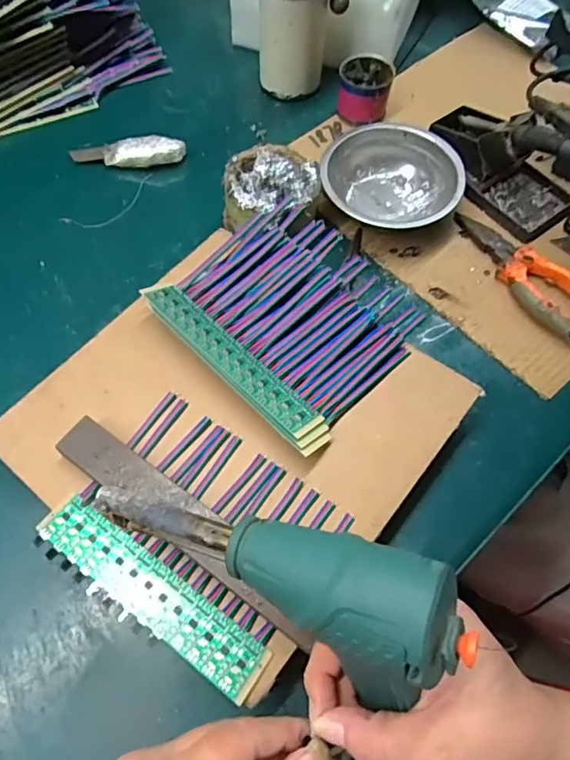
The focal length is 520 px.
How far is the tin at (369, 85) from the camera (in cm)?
55.9
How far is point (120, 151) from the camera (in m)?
0.53
